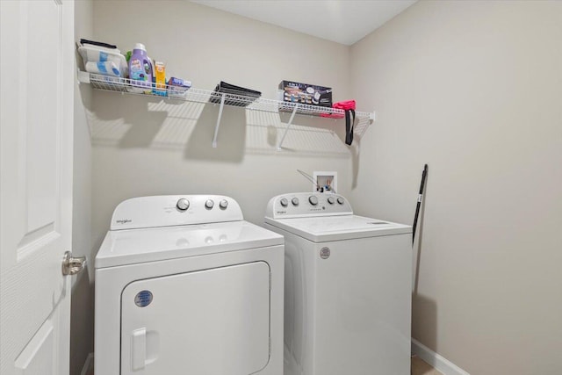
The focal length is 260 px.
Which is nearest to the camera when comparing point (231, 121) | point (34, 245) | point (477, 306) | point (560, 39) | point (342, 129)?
point (34, 245)

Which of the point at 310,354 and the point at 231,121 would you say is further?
the point at 231,121

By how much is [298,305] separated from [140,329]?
75 cm

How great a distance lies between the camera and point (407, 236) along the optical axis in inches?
59.7

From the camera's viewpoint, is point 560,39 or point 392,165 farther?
point 392,165

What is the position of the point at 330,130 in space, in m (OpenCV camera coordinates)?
(0.45, -0.52, 2.38)

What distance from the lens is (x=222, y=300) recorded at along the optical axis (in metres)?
1.13

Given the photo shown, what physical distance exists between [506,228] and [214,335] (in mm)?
1533

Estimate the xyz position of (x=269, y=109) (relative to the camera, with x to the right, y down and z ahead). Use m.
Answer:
(-0.10, -0.63, 2.11)

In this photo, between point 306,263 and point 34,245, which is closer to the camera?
point 34,245

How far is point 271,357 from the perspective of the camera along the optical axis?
1.24 m

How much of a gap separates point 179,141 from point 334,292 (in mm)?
1399

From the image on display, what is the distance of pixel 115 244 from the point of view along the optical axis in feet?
3.76

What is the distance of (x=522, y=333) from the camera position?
4.25 feet

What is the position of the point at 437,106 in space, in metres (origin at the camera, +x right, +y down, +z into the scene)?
(1.02, -0.52, 1.70)

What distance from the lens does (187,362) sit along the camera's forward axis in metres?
1.07

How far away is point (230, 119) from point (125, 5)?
956 millimetres

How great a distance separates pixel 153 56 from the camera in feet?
5.79

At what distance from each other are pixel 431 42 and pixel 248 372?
7.22 feet

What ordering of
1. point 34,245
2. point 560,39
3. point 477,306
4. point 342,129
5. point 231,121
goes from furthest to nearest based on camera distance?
point 342,129, point 231,121, point 477,306, point 560,39, point 34,245

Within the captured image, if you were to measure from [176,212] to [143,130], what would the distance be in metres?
0.62

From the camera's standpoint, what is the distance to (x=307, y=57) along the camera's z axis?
2291 millimetres

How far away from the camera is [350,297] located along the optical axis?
1.36m
